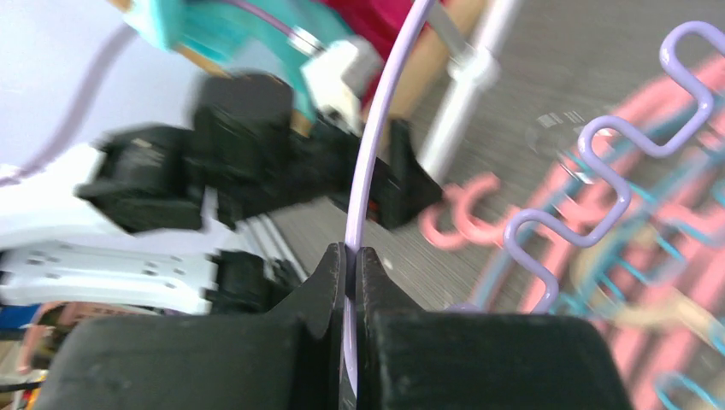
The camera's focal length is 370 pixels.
1. From the camera's point of view, is pixel [487, 146] or pixel [668, 207] farther away?
pixel [487, 146]
2. Pixel [38, 37] nearer to the lens than pixel [692, 307]?
nope
3. Give me the depth of pixel [32, 202].
0.273 metres
4. Camera-to-pixel [331, 198] range?
0.343 metres
5. Say the depth of pixel [534, 297].
0.327 metres
